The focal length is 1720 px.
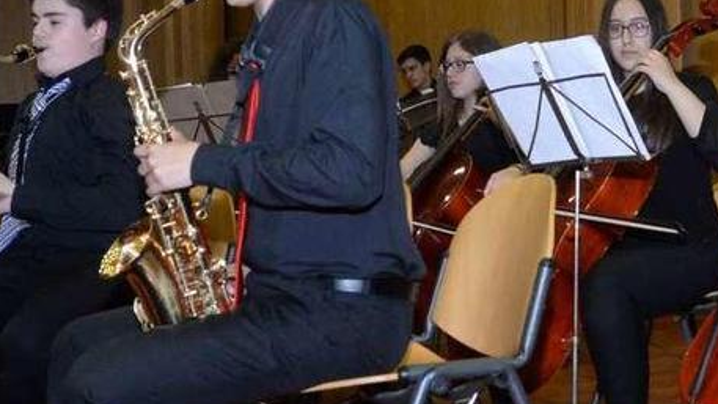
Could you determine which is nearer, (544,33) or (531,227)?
(531,227)

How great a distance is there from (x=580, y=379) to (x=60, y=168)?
260cm

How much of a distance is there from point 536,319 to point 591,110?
0.98m

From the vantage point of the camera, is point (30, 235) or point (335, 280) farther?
point (30, 235)

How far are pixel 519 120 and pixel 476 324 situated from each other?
1.03 metres

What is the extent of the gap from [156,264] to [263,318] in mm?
477

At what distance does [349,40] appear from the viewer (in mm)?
2538

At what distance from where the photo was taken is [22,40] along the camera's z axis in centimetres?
1063

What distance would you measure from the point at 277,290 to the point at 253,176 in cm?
21

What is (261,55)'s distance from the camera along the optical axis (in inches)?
105

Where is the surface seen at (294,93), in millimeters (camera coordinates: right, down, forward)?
(-97, -163, 2589)

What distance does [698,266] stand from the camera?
13.5 ft

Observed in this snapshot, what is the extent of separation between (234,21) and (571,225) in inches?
262

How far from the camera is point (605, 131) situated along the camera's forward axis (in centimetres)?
366

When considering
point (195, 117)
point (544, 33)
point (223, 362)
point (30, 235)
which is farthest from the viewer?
point (544, 33)

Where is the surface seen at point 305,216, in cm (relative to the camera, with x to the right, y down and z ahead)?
(-8, 2, 259)

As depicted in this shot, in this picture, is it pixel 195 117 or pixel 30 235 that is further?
pixel 195 117

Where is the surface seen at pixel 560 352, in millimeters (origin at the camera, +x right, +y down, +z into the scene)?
(493, 370, 4216)

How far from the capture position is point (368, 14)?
261 cm

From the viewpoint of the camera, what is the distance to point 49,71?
13.3 feet

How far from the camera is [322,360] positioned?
8.38 feet

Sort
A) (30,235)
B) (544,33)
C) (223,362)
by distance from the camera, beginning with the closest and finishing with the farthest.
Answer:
(223,362) → (30,235) → (544,33)

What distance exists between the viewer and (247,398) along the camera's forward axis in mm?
2530
